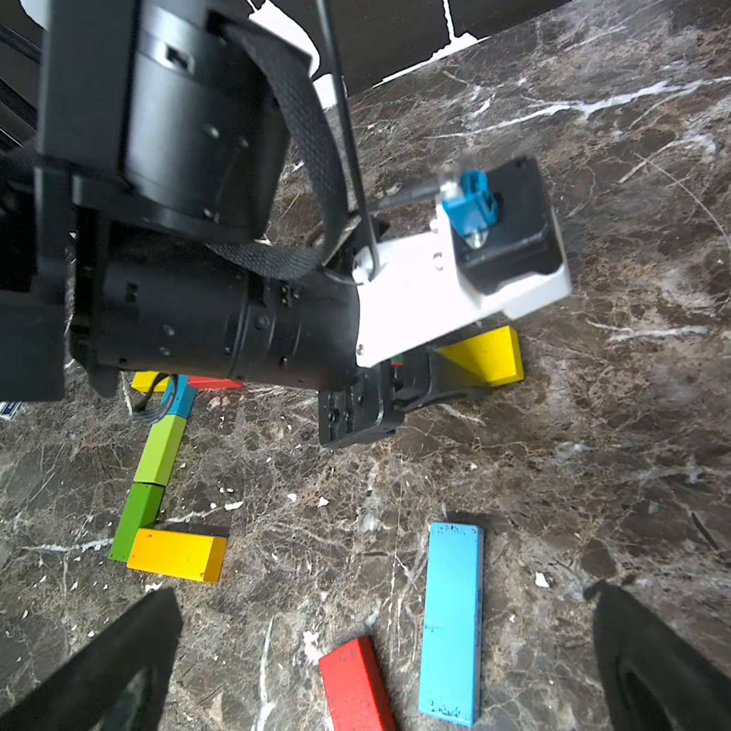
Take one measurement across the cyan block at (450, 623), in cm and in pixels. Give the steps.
Real size ≈ 3.0 cm
Opposite edges: (424, 622), (481, 625)
Size in the image = sqrt((481 - 424)^2 + (625 - 622)^2) = 57 px
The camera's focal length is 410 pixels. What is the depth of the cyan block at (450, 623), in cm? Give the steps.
Depth = focal length * real size / size in the image = 410 * 3.0 / 57 = 21.6 cm
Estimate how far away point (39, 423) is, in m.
0.529
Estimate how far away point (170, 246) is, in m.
0.154
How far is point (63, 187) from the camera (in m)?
0.116
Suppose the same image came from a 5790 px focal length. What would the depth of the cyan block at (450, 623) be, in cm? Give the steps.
Depth = focal length * real size / size in the image = 5790 * 3.0 / 57 = 304.7 cm
